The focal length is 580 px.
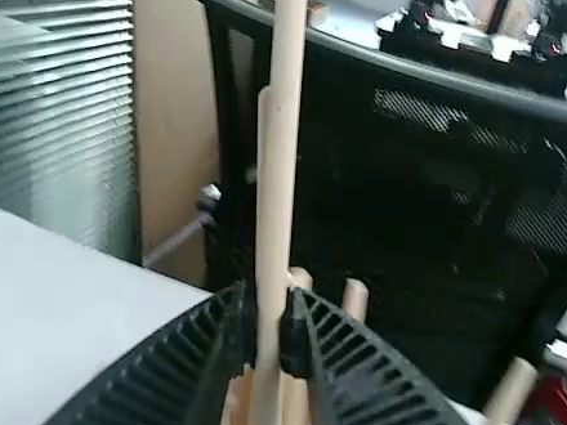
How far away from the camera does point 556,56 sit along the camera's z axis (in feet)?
3.52

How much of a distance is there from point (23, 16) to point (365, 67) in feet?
2.11

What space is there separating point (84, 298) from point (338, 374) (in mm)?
358

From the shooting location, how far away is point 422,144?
0.52 m

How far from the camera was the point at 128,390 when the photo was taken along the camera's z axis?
9.7cm

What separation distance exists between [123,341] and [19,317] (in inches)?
2.84

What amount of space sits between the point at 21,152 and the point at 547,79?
3.121 ft

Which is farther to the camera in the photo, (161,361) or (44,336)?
(44,336)

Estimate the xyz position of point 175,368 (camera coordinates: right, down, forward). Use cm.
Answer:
(-1.9, 2.8, 10.4)

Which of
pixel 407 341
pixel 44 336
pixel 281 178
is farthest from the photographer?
pixel 407 341

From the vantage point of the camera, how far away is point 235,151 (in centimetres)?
68.5

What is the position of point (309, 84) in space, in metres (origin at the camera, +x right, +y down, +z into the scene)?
(0.024, -0.118, 0.532)

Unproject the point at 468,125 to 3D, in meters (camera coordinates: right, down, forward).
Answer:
(0.152, -0.072, 0.476)

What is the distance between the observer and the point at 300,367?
0.393 feet

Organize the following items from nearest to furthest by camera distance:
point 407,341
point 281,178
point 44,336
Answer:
point 281,178 → point 44,336 → point 407,341

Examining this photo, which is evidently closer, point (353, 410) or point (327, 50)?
point (353, 410)

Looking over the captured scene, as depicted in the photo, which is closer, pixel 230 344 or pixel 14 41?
pixel 230 344

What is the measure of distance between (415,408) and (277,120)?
66 millimetres

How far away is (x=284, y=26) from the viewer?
123 millimetres

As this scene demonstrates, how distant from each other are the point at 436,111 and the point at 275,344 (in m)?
0.39

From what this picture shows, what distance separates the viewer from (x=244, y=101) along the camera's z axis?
63.0 cm

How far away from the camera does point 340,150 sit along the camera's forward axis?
1.871 feet

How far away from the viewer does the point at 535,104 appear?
43.7 cm
